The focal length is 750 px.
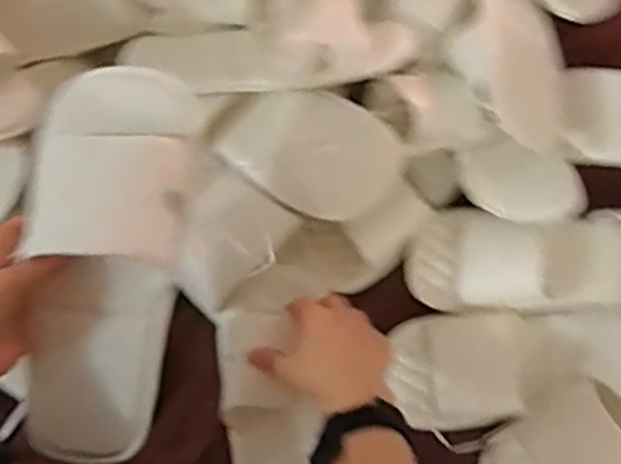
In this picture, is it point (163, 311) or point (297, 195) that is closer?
point (163, 311)

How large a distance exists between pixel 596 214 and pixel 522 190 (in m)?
0.083

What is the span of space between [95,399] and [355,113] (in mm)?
338

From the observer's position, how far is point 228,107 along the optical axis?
0.709m

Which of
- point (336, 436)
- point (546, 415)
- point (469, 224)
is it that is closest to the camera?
point (336, 436)

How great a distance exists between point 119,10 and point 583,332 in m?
0.535

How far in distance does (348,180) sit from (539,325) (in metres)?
0.226

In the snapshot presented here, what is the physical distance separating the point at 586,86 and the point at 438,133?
16.4cm

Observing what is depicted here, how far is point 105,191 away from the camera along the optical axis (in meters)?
0.530

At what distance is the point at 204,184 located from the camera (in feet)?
2.357

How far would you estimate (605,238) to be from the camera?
0.723m

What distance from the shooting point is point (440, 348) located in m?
0.714

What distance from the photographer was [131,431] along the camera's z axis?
0.548 meters

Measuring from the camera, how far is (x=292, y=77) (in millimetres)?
699

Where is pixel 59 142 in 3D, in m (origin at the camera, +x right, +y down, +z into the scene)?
(-0.175, -0.062, 0.529)

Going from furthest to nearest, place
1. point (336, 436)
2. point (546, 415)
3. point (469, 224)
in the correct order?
1. point (469, 224)
2. point (546, 415)
3. point (336, 436)

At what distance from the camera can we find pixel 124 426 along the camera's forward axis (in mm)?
546

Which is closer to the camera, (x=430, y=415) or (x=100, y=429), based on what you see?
(x=100, y=429)

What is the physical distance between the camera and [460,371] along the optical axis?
0.708 metres

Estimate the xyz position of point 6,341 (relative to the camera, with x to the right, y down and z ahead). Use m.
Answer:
(-0.202, 0.073, 0.502)

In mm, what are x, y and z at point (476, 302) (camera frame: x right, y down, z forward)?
(157, 67, 708)

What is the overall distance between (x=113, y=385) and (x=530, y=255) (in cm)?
38.8

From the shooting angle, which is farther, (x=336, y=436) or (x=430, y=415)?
(x=430, y=415)
